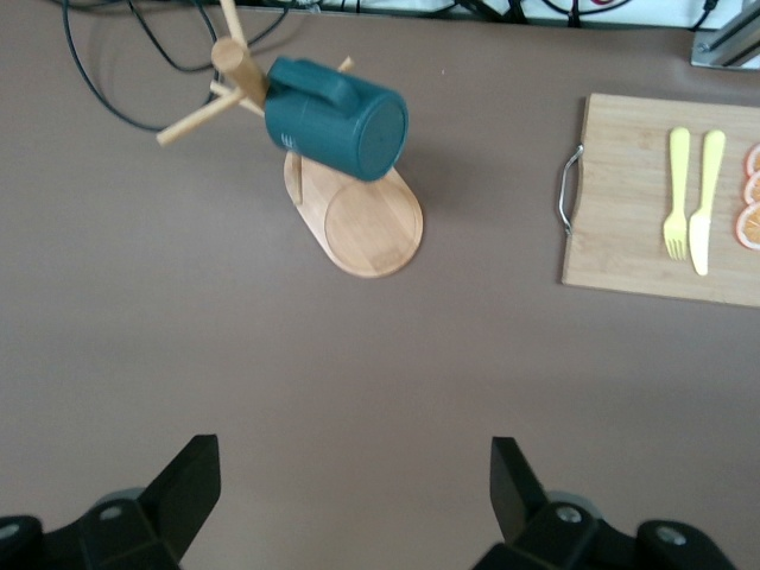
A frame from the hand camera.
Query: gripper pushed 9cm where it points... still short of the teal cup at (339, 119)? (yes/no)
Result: Yes.
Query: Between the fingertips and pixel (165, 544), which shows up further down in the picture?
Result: Pixel (165, 544).
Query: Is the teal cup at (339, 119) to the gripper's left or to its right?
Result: left
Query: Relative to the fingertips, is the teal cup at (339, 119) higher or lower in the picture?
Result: Higher.
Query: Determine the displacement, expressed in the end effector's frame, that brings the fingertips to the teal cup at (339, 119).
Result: Left: 2.4cm, up: 17.5cm, forward: 20.2cm.
